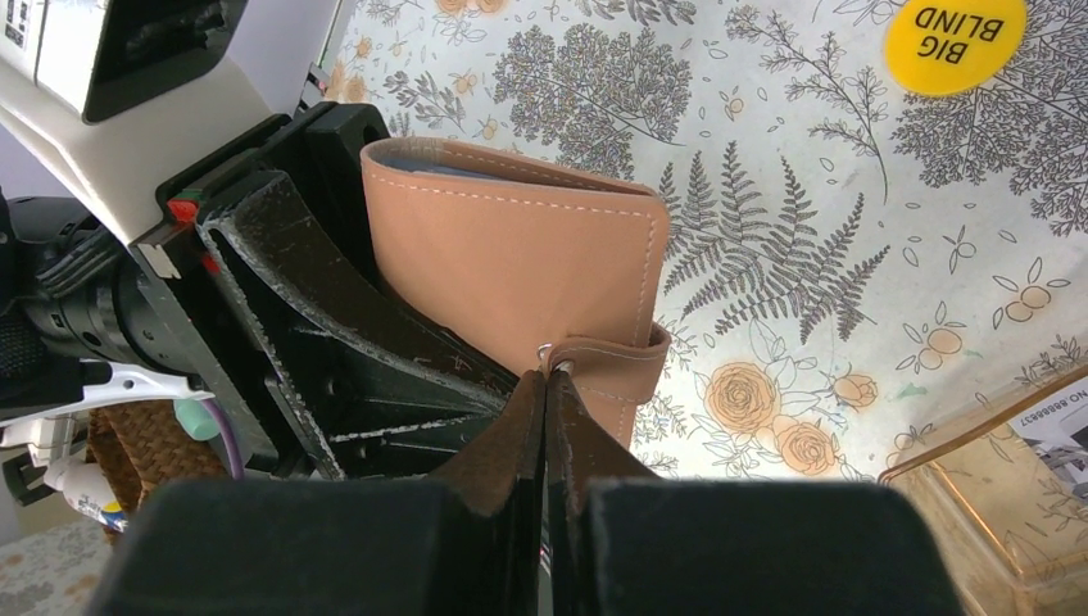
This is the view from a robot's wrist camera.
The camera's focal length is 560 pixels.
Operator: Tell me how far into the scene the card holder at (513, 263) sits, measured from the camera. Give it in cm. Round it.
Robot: 13cm
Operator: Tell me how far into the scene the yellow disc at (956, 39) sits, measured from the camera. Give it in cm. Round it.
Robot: 24cm
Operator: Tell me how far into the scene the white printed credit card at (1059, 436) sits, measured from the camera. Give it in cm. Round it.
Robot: 23cm
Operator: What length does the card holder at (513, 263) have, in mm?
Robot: 90mm
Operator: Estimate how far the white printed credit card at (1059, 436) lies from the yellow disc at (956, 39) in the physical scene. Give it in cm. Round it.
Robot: 17cm
